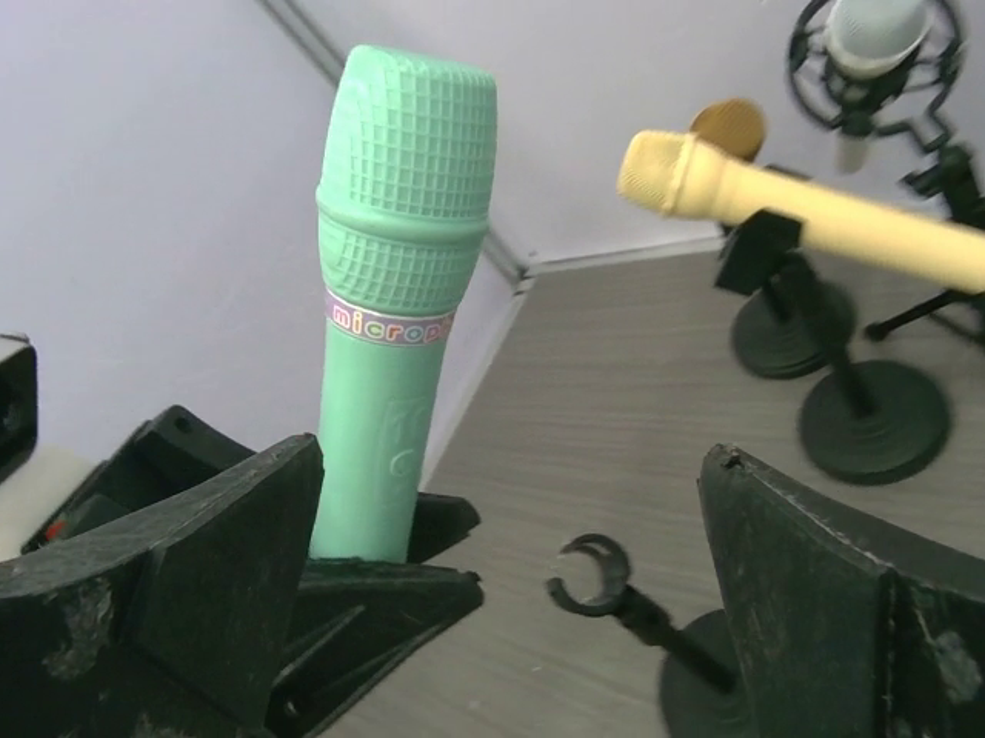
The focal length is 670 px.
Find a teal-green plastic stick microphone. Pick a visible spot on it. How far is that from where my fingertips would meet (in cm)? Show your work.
Where the fingertips would meet: at (507, 458), depth ≈ 14.9 cm
Teal-green plastic stick microphone: at (405, 191), depth ≈ 15.5 cm
Ahead = object depth - fingertip depth = 15.5 - 14.9 = 0.6 cm
Right of the fingertips ≈ -2.4 cm
Down from the fingertips ≈ -6.1 cm
Straight-line distance = √(ahead² + right² + down²) = √(0.6² + (-2.4)² + (-6.1)²) = 6.6 cm
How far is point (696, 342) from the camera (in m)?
0.686
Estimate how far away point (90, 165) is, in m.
0.631
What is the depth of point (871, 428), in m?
0.498
